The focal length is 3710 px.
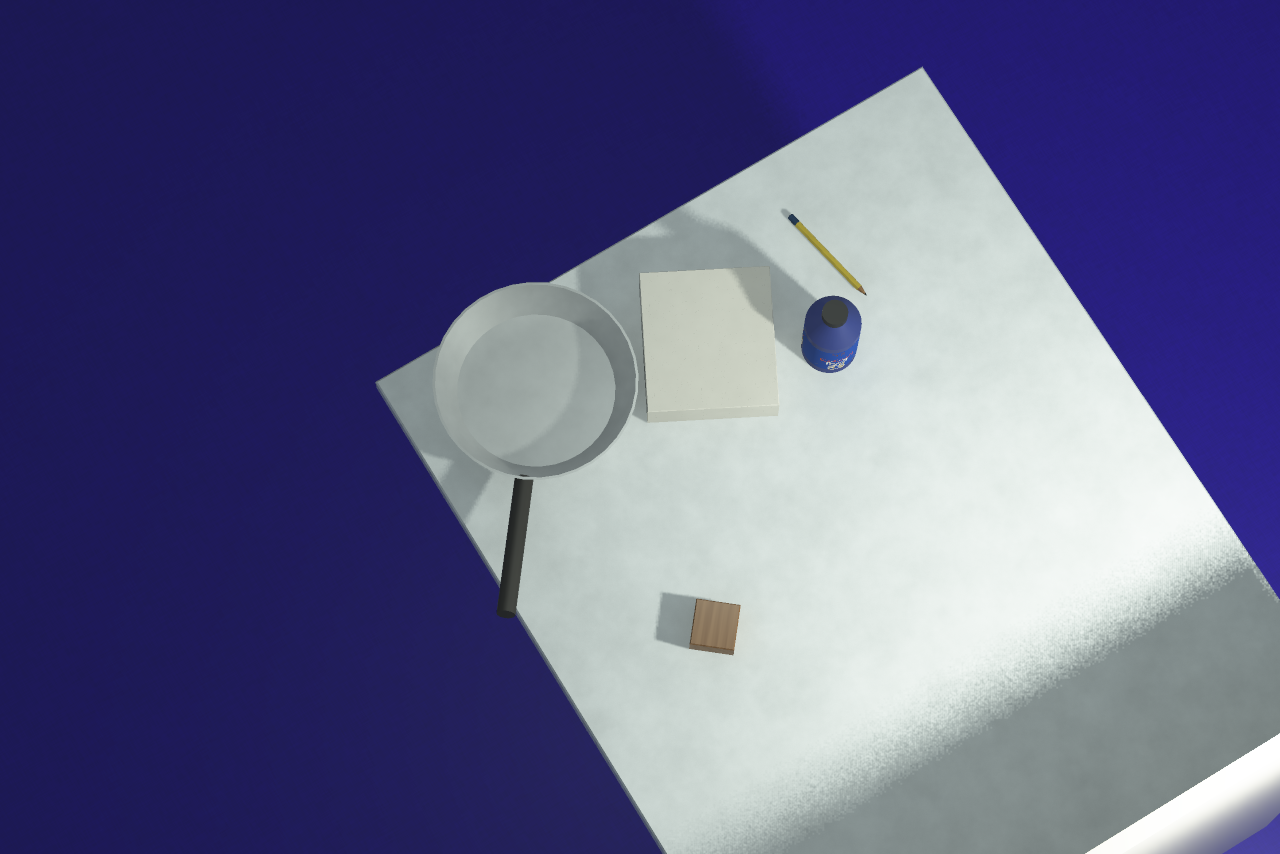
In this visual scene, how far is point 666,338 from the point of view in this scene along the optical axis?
4328mm

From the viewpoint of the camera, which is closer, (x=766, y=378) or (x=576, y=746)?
(x=766, y=378)

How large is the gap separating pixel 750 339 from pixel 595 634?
38.9 centimetres

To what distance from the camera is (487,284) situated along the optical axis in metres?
5.161

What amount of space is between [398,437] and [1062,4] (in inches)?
44.54

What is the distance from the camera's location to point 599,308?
14.244 ft

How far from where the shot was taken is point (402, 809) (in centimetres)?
496.3

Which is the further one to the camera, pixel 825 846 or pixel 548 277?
pixel 548 277

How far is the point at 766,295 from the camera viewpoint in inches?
170.95

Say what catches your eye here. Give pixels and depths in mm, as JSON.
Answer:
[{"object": "pencil", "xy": [826, 253], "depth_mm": 4398}, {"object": "bottle", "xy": [831, 334], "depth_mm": 4262}]

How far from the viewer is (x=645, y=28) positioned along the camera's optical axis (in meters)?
5.264

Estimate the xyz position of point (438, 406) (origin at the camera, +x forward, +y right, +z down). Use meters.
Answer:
(4.307, -0.234, -0.024)

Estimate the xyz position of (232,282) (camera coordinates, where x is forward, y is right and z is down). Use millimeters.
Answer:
(5160, -567, -201)

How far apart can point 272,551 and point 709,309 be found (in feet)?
3.200

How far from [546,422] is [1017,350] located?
1.844ft

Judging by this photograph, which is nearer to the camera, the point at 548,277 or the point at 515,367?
the point at 515,367

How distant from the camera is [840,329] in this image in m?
4.259

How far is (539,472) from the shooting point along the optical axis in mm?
4305
